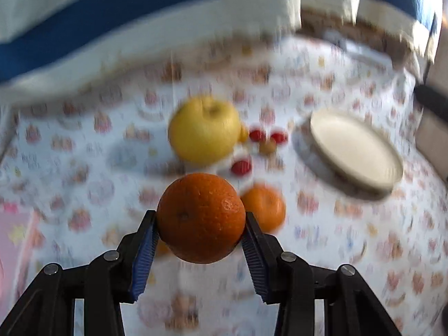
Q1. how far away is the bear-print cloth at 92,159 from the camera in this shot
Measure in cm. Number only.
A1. 28.1

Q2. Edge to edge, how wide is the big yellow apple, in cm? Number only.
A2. 8.2

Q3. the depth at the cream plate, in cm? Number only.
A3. 29.4

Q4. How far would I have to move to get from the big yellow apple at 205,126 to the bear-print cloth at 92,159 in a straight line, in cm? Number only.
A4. 17.5

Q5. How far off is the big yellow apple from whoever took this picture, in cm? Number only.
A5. 22.3

